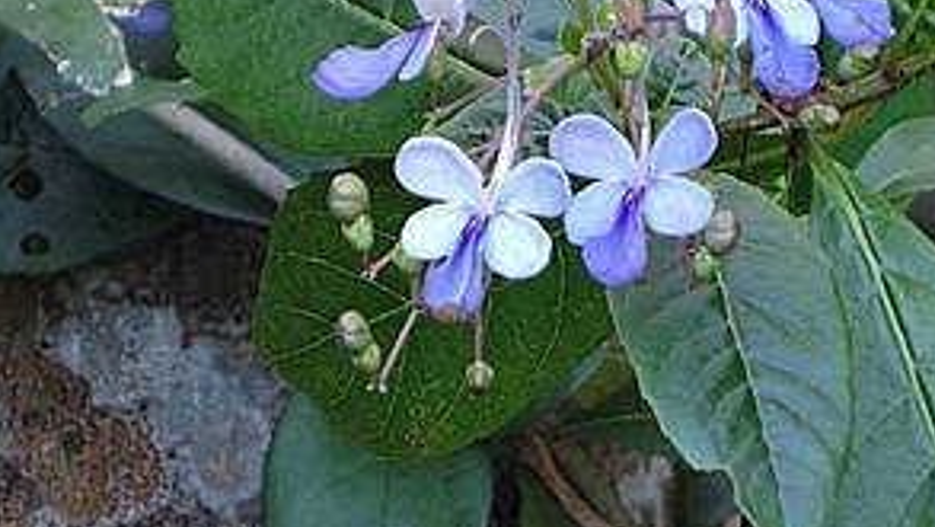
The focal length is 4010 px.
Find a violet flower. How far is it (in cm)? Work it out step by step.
Position in the image: (633, 190)
Edges: (585, 266), (690, 106)
Apparent size = √((690 − 585)² + (266 − 106)²) = 191 px
Real size ≈ 3.0 cm
Depth = focal length × real size ÷ apparent size = 4010 × 3.0 ÷ 191 = 63.0 cm
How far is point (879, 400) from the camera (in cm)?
67.1
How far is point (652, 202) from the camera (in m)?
0.626
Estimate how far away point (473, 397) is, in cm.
72.1
